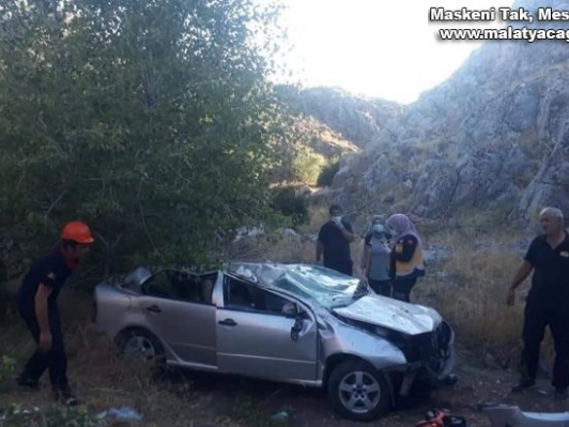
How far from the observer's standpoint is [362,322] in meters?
7.79

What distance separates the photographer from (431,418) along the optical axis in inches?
227

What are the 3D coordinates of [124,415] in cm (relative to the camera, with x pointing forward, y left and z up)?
(695, 133, -169)

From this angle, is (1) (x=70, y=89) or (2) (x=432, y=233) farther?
(2) (x=432, y=233)

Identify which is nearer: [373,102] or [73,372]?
[73,372]

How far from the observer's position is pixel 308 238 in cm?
1791

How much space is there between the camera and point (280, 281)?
27.7 ft

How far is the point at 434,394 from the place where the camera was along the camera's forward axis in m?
8.40

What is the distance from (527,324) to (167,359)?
3.61 metres

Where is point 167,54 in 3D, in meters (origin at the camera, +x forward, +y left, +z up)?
(8.73, 1.23, 1.67)

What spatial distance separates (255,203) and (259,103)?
3.66 ft

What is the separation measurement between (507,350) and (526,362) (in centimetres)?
127

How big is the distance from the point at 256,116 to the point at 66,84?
2083 mm

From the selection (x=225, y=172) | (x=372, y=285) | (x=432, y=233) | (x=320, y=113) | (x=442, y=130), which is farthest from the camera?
(x=320, y=113)

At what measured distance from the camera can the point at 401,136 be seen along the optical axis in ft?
103

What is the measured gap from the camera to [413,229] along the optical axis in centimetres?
1016

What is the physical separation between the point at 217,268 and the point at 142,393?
1.54 meters

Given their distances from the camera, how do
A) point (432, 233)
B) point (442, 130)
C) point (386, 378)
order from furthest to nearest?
1. point (442, 130)
2. point (432, 233)
3. point (386, 378)

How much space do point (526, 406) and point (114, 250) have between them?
4609 millimetres

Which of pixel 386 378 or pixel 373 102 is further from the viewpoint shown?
pixel 373 102

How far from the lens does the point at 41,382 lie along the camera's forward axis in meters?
7.42

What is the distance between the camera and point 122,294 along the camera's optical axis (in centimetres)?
883

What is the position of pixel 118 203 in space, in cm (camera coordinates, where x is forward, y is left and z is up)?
(842, 168, 10)
